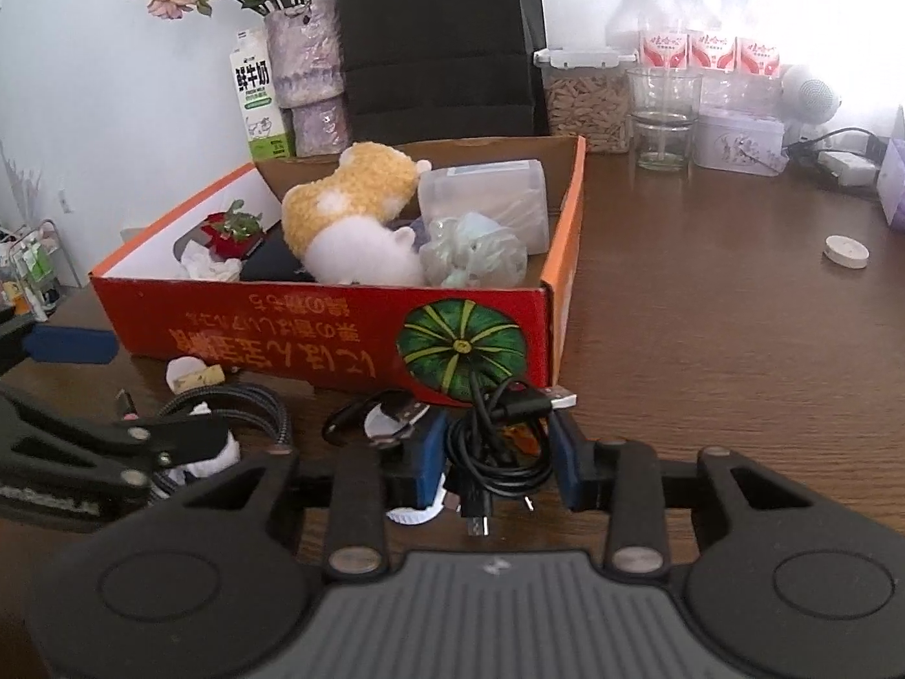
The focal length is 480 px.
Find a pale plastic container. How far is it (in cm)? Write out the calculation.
Location: (509, 193)
Endpoints: (422, 216), (547, 205)
Size in pixels = √((547 − 422)² + (216 − 205)²) = 125 px
Real size ≈ 8.3 cm
Depth = focal length × real size ÷ size in pixels = 480 × 8.3 ÷ 125 = 31.9 cm
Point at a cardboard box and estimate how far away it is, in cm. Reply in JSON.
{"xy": [326, 335], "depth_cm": 22.2}
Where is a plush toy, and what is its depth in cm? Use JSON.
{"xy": [333, 219], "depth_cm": 28.5}
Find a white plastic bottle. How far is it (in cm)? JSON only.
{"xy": [660, 21], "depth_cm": 50.7}
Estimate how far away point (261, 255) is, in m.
0.33
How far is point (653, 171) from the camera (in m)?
0.49
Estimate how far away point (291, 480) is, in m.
0.08
